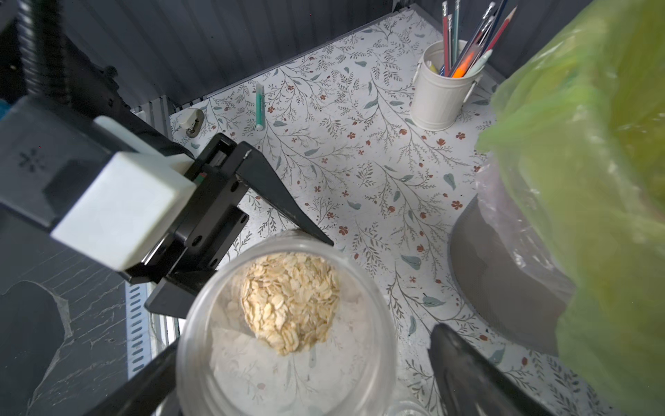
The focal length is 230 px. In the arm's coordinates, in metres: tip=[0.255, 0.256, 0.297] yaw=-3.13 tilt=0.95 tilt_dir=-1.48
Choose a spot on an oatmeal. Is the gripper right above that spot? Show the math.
Oatmeal: at (291, 299)
Spot straight below the gripper: (329, 336)
Gap right in the image ~ -0.021 m
Gap up in the image ~ 0.017 m
Image right, in the arm's axes = (cos(yaw), sin(yaw)) = (cos(-3.13), sin(-3.13)) = (-1.000, -0.012)
Image up, in the arm's axes = (-sin(yaw), cos(yaw)) = (0.012, -1.000)
Move = gap right * image right + gap up * image up = -0.021 * (-1.000, -0.012) + 0.017 * (0.012, -1.000) = (0.021, -0.017) m
Target = tip + move = (0.255, 0.256) + (0.021, -0.017) = (0.276, 0.239) m
Distance to move = sqrt(0.021**2 + (-0.017)**2) = 0.027 m
Lined up (within 0.02 m)? 0.027 >= 0.02, so no
